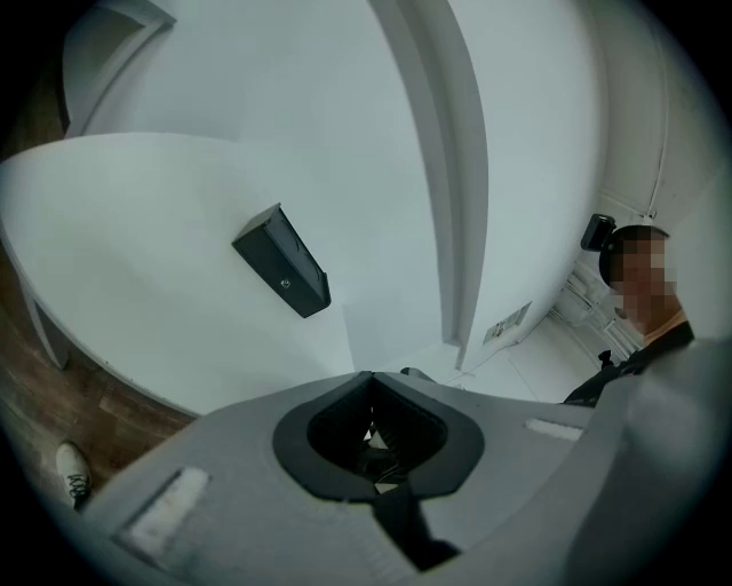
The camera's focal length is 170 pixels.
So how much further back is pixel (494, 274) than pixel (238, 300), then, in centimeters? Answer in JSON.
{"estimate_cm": 55.7}
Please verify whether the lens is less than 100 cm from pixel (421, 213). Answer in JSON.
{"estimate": true}
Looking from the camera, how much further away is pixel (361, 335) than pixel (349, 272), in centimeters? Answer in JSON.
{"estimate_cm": 32.3}
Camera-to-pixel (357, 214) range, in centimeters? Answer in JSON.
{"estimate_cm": 60.5}
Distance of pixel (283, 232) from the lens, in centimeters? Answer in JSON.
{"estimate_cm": 32.0}
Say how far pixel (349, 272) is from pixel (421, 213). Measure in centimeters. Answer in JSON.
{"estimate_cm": 40.0}
